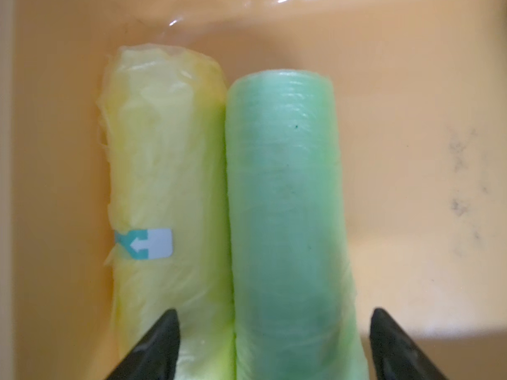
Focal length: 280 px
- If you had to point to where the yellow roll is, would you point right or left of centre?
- Left
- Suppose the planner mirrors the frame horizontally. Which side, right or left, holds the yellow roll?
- Right
